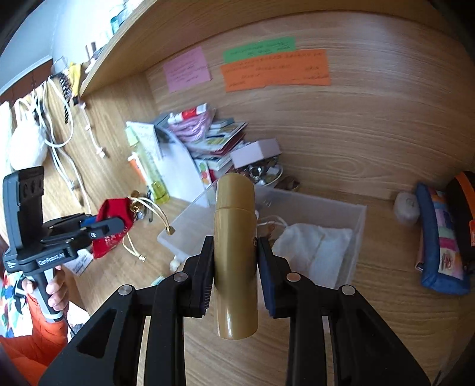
**For the pouch to end up at the small box at x=257, y=153, does it shift right or left?**
Right

**Judging by the photo, is the gold bottle more to the left or more to the right than the white cloth bag at x=315, y=240?**
Left

**With respect to the image's vertical axis, is the gold bottle displaced down or up from the small box at x=257, y=153?**
Down

**hey, quick one: if someone slid the white cloth bag at x=315, y=240 over to the small box at x=257, y=153, would it be getting closer to the camera or farther from it?**
Farther

**Is the gold bottle wider than 6 centimeters across? True or false?**
False

**Would getting the gold bottle to the small box at x=257, y=153 involve moving it closer to the camera or farther from the camera?**
Farther

**The small box at x=257, y=153 is staying where it is; to get the pouch there, must it go farther from the camera or closer to it?**
Farther

